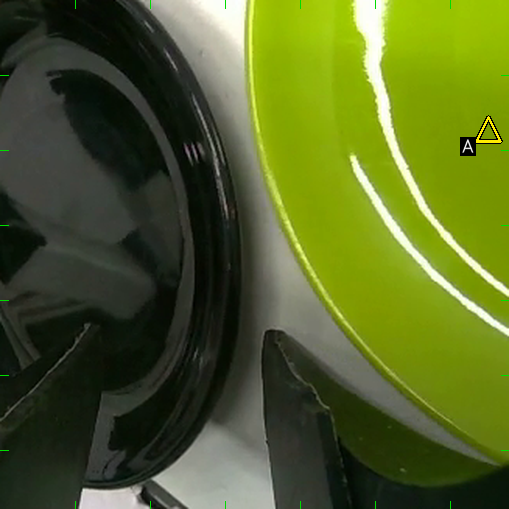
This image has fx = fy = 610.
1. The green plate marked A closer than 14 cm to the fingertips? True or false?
True
